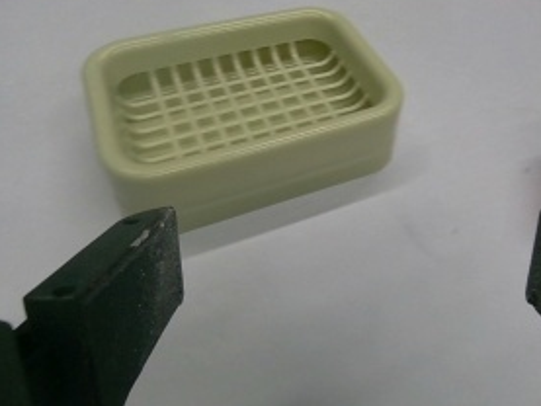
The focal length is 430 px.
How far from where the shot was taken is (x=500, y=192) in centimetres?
17.9

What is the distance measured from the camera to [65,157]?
0.643 ft

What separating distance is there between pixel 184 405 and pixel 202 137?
0.10m

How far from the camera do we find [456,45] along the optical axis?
243mm

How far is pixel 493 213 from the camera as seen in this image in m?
0.17

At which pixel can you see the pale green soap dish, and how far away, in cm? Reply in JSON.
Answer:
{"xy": [243, 176], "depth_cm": 16.0}

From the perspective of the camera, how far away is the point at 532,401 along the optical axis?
12.9 cm

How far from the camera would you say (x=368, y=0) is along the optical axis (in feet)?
0.90

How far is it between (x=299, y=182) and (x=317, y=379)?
0.07 metres

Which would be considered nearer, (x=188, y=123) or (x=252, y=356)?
(x=252, y=356)

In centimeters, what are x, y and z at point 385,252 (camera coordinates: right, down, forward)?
(4.6, 2.0, 16.3)

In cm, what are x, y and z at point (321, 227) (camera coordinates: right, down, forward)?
(2.1, 1.0, 17.1)

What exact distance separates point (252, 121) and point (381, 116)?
5.5 cm

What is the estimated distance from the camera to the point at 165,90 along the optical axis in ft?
0.66

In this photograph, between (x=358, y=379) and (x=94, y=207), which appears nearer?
(x=358, y=379)

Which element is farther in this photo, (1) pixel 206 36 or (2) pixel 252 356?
(1) pixel 206 36

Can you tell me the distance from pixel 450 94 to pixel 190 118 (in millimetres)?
135

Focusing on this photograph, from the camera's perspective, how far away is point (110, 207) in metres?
0.18
